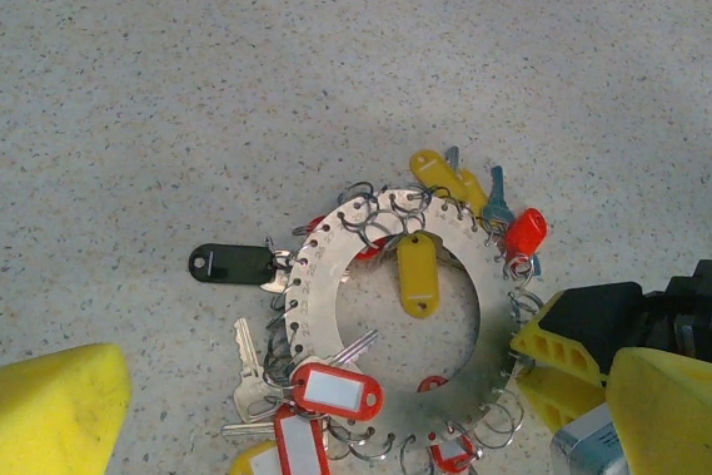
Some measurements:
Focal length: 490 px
Prompt: Would the yellow-headed key near (x=419, y=296) be too wide to fit between fingers spread 5 cm apart? Write 1 for yes and 0 for no.
Response: 0

Prompt: Determine whether the yellow-headed key near (x=419, y=296) is down or up from the red-headed key near (x=328, y=390) in the image.
Response: up

